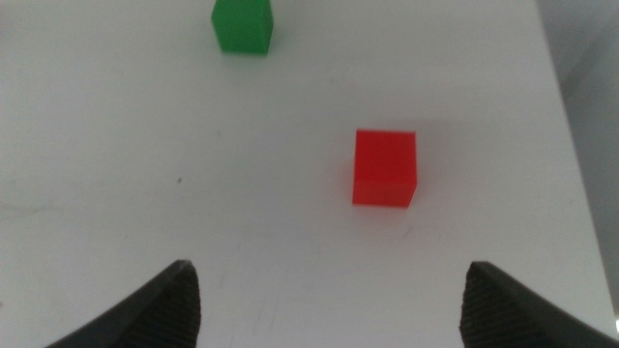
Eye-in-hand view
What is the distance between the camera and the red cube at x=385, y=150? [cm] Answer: 35.9 cm.
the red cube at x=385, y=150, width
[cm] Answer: 4.8 cm.
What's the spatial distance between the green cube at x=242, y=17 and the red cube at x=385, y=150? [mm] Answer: 207 mm.
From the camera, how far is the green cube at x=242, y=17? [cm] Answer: 44.2 cm.
